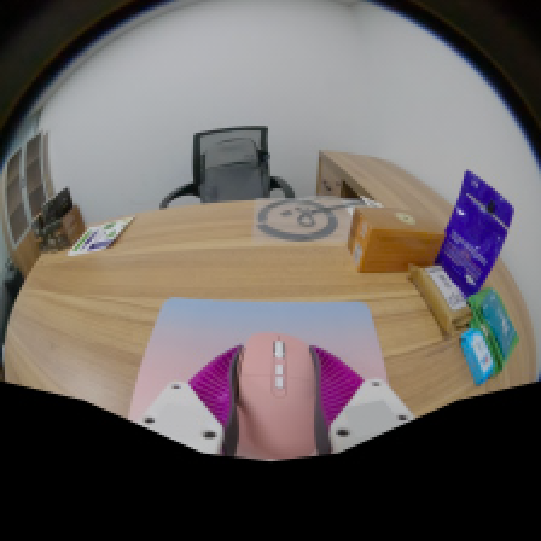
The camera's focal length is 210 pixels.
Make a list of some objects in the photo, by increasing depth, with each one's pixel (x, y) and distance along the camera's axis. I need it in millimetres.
1. pink blue mouse pad: [189, 332]; 220 mm
2. brown wooden box: [382, 240]; 255 mm
3. black office chair: [228, 163]; 919 mm

